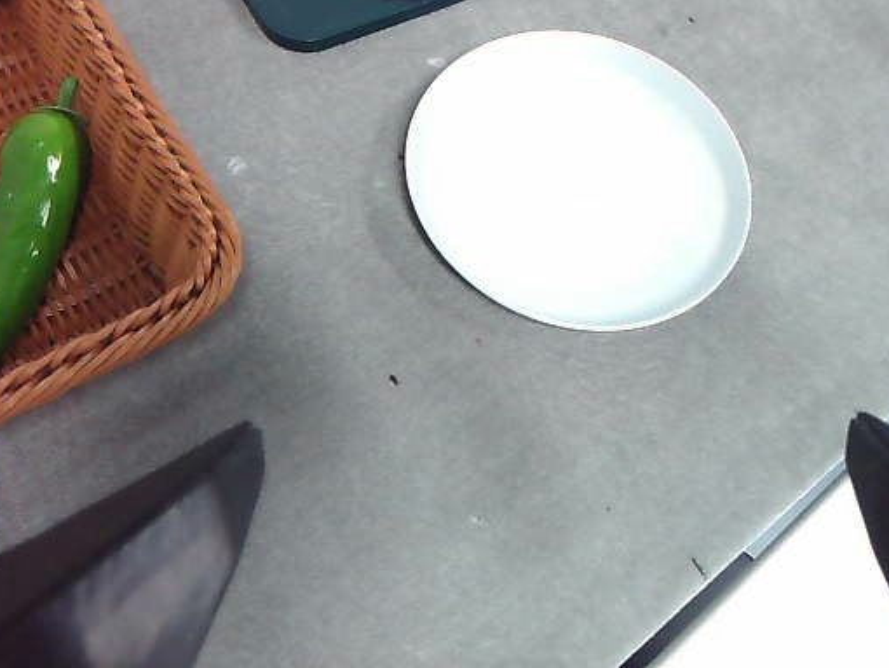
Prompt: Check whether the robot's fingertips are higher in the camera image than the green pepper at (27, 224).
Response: No

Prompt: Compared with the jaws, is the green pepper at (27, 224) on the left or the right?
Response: Left

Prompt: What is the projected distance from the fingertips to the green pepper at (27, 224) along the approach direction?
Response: About 201 millimeters

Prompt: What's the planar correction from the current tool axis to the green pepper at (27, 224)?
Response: 217 millimeters to the left; 32 millimeters down

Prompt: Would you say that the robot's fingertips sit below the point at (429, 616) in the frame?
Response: No

